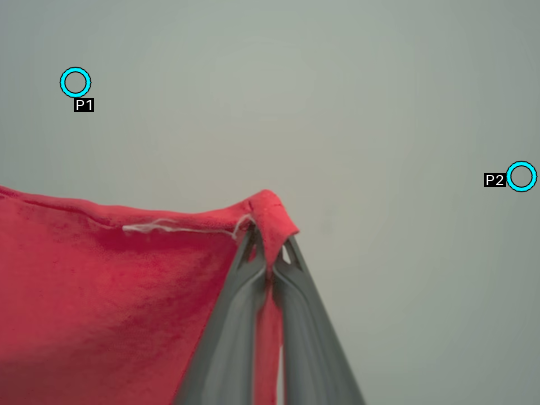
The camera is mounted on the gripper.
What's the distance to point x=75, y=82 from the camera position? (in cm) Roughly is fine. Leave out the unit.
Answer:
49
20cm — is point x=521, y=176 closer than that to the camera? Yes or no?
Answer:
no
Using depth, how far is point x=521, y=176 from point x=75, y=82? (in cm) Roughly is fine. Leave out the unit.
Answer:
74
